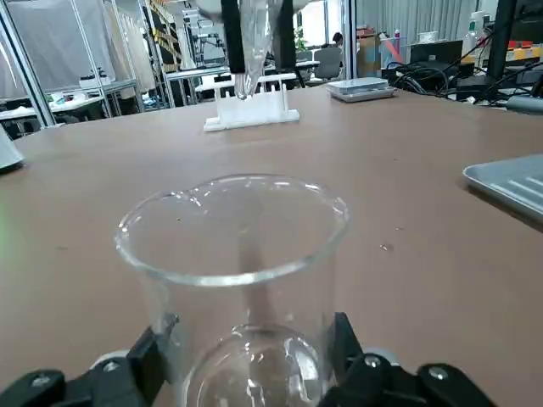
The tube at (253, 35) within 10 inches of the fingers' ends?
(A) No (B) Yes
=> (B)
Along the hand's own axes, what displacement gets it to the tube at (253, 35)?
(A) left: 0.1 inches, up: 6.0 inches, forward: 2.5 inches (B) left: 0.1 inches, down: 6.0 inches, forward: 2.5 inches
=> (A)
